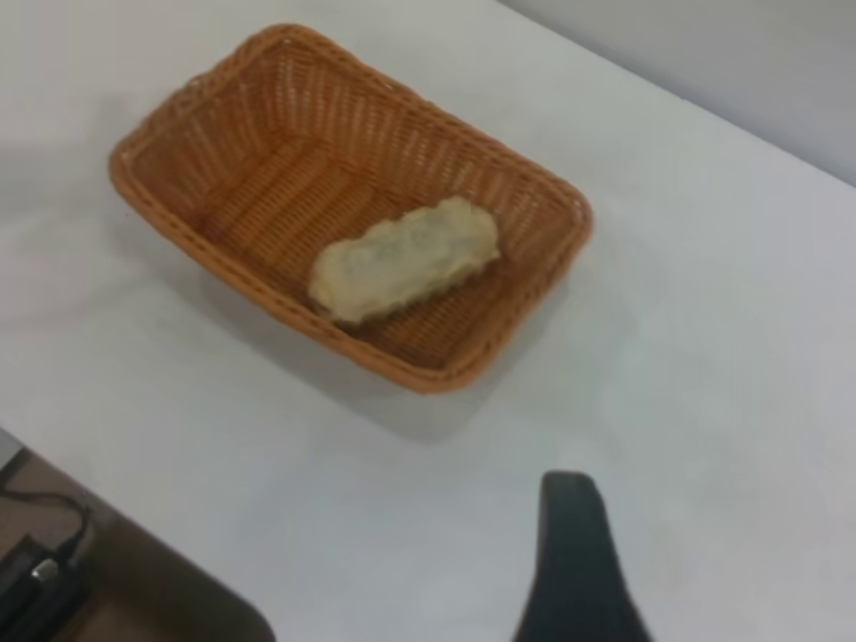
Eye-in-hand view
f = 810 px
Q1. how far away is the basket at (x=292, y=146) from the camera in this shot
[1] 65.4 centimetres [2] 285.5 centimetres [3] 596.6 centimetres [4] 136.6 centimetres
A1. [1] 65.4 centimetres

Q2. What does the basket at (x=292, y=146) measure across?
[1] 16.8 centimetres [2] 28.2 centimetres
A2. [2] 28.2 centimetres

